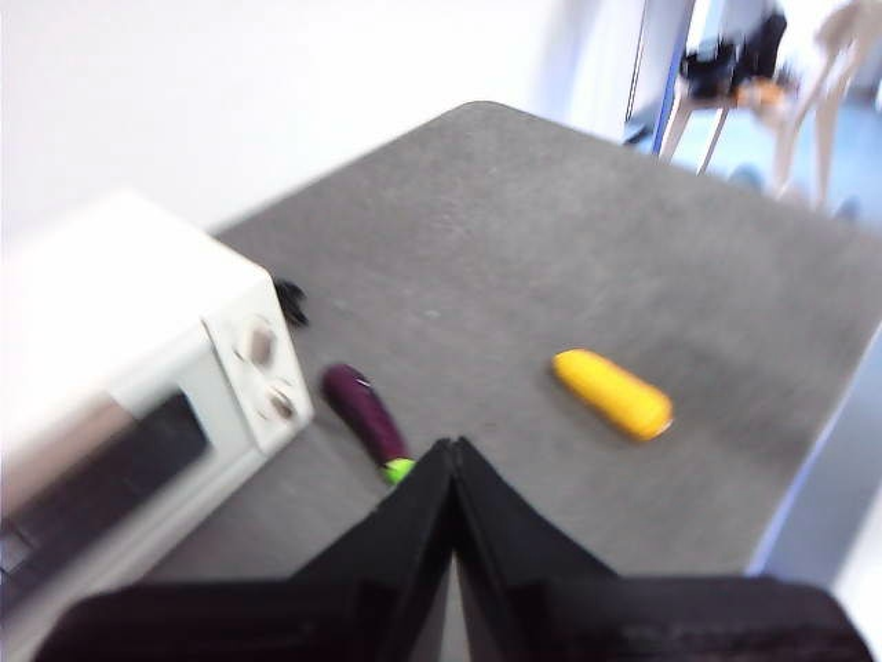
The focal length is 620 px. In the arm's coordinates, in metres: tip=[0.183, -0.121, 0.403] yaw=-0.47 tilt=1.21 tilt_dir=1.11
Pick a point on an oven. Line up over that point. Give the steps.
Oven: at (124, 304)
Going straight down, the gripper lands: below the picture
Offset right in the picture: about -0.249 m
Offset up in the picture: about 0.291 m
Picture right, in the arm's axes = (cos(yaw), sin(yaw)) = (cos(-0.47), sin(-0.47)) = (0.892, -0.453)
Picture up, in the arm's axes = (-sin(yaw), cos(yaw)) = (0.453, 0.892)
Move = offset right * picture right + offset up * picture up = -0.249 * (0.892, -0.453) + 0.291 * (0.453, 0.892) = (-0.090, 0.372) m
Target = tip + move = (0.183, -0.121) + (-0.090, 0.372) = (0.093, 0.251) m
Distance to move = sqrt((-0.090)^2 + 0.372^2) = 0.383 m
Lined up before the move (within 0.02 m)? 0.383 >= 0.02, so no
